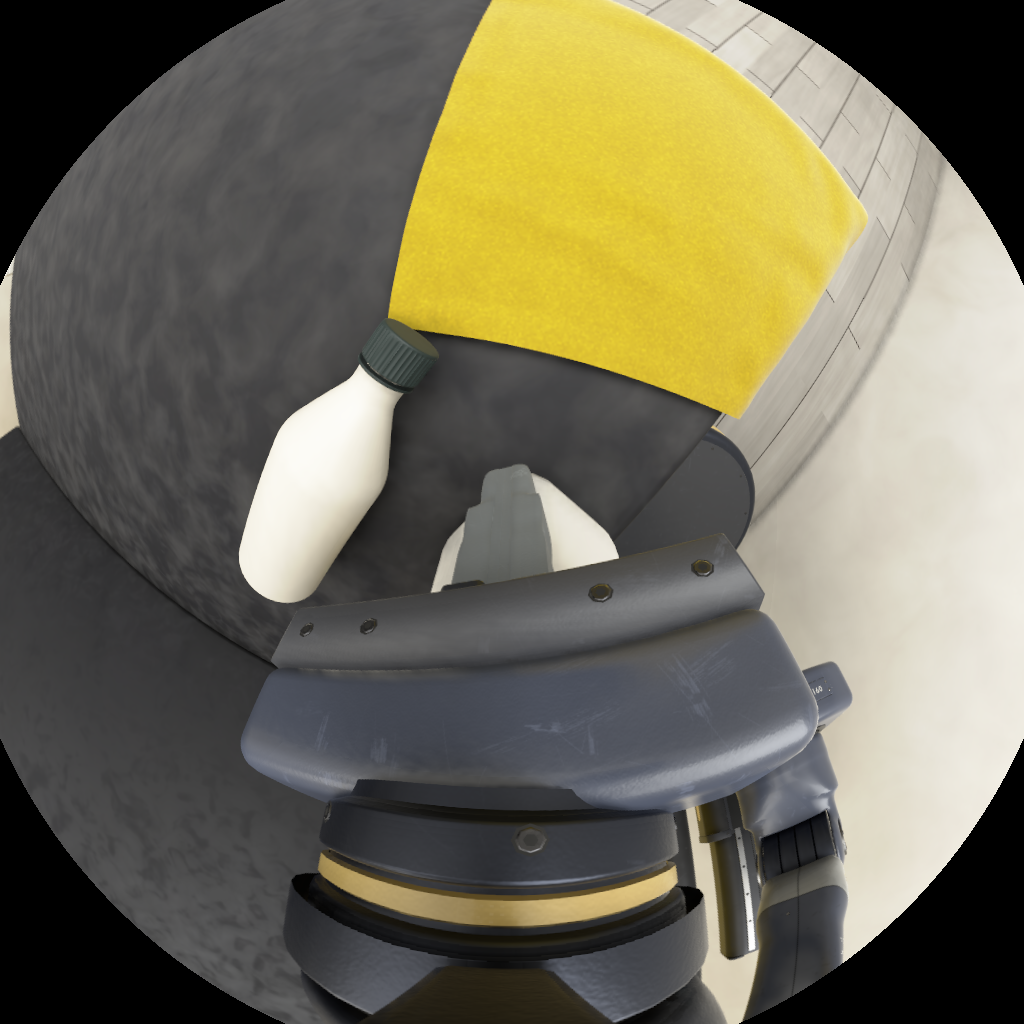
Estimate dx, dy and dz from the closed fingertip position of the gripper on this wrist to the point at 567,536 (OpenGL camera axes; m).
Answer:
(0.025, -0.023, 0.004)

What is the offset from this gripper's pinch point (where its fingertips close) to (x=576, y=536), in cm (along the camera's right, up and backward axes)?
(3.1, -2.4, -0.4)

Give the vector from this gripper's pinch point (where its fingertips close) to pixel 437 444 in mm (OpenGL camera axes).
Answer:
(-44, 28, -37)

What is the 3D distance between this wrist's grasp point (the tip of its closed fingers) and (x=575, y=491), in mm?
66

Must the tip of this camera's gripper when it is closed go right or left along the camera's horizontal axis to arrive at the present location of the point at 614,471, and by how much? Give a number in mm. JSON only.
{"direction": "right", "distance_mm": 63}

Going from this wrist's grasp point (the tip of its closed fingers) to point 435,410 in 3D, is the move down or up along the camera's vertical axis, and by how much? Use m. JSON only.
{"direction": "up", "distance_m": 0.045}

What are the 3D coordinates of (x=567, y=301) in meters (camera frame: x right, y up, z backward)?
(0.027, 0.104, -0.143)

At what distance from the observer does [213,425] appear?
0.593ft

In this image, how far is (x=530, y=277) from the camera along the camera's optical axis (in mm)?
137

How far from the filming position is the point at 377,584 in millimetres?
261

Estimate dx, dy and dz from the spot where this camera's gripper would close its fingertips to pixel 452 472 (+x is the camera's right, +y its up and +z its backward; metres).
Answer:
(-0.036, 0.012, -0.047)

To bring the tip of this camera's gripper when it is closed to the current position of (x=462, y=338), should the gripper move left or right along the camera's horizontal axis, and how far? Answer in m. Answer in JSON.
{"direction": "left", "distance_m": 0.026}

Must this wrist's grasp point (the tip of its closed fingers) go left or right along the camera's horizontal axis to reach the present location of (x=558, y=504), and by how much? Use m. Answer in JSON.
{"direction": "right", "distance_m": 0.024}

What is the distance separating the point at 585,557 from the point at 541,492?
0.041 metres

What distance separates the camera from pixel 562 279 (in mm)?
137

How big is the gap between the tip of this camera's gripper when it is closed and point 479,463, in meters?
0.050

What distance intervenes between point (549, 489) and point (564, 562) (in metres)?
0.056

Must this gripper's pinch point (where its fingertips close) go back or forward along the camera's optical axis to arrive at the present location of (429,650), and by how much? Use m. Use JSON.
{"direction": "back", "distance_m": 0.097}

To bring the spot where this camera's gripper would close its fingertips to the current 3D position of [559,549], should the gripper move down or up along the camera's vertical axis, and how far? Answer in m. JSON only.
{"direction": "down", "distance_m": 0.028}

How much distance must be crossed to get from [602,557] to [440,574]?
8.6 cm
